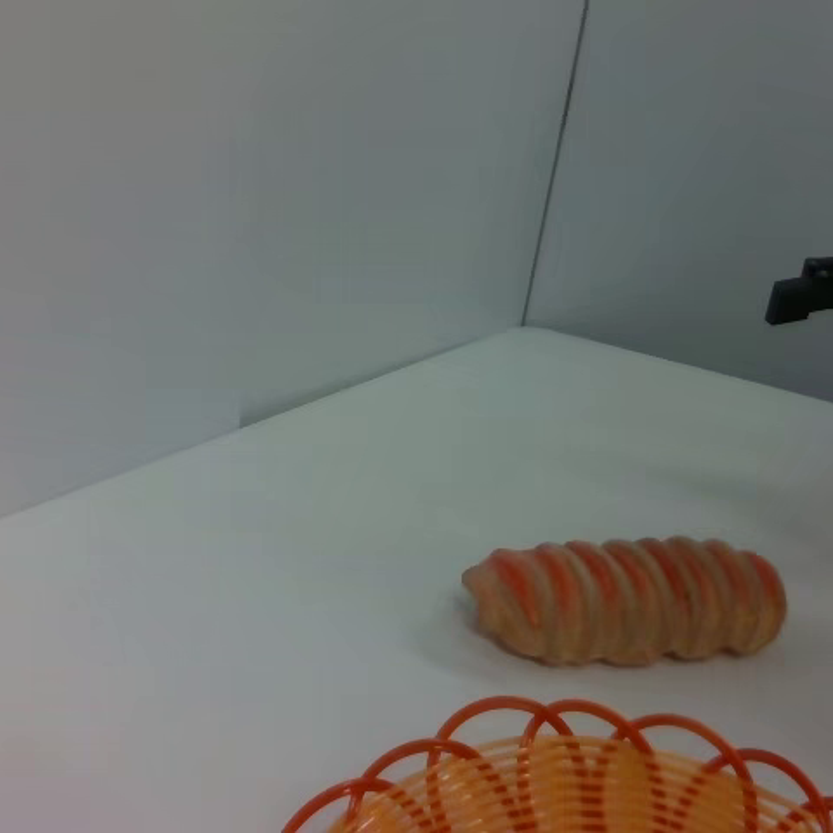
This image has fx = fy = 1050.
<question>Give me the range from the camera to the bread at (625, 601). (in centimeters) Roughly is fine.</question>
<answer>43 cm</answer>
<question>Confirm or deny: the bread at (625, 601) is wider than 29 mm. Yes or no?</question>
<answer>yes</answer>
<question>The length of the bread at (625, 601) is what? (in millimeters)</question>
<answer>131 mm</answer>
